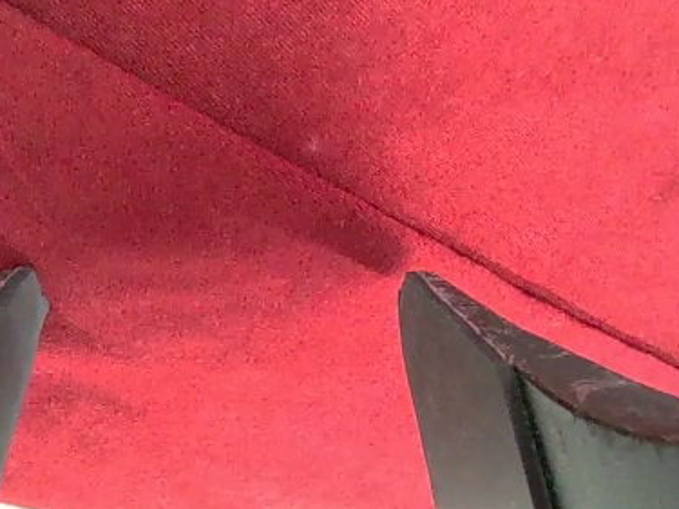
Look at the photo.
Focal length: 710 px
**Is the maroon cloth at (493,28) to the gripper's left or to its right?
1: left
2: right**
2

**What's the forward offset of the maroon cloth from the fingertips along the tool axis?
1: 1.1 inches
2: 4.1 inches
3: 2.2 inches**
1

